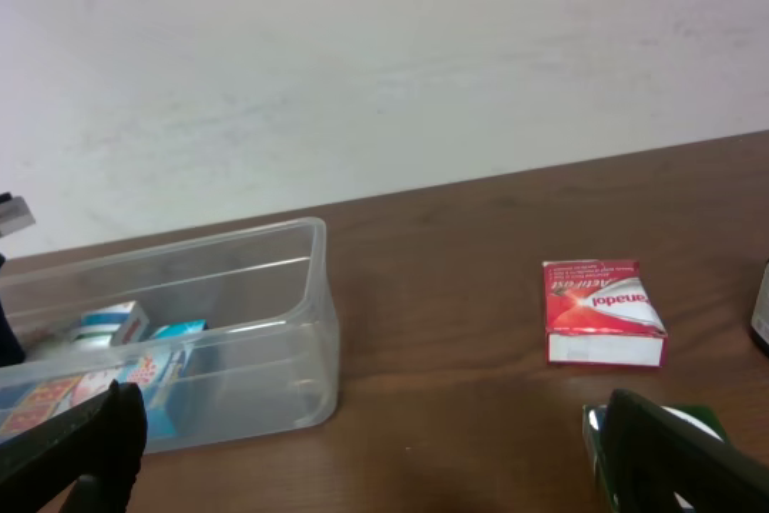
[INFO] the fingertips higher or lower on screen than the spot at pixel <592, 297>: lower
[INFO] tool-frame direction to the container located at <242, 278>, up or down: down
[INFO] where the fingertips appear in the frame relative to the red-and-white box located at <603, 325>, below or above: below
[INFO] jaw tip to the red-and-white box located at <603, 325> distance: 248 mm
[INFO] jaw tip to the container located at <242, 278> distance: 298 mm
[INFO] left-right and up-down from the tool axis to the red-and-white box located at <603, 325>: right: 146 mm, then down: 92 mm
